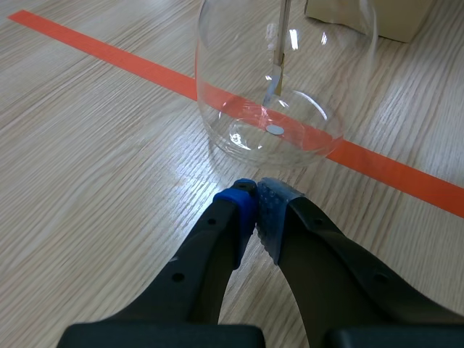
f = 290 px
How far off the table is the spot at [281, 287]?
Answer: Roughly 0.0cm
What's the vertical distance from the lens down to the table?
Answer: Roughly 14.5cm
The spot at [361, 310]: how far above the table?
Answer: Roughly 7.4cm
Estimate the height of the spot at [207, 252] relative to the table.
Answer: Roughly 7.2cm
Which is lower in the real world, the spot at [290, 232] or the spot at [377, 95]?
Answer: The spot at [377, 95]
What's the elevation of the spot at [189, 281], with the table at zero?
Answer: Roughly 7.8cm
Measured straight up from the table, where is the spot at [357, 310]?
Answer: Roughly 7.3cm
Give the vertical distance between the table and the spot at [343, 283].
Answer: Roughly 7.0cm
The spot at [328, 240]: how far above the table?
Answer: Roughly 6.8cm
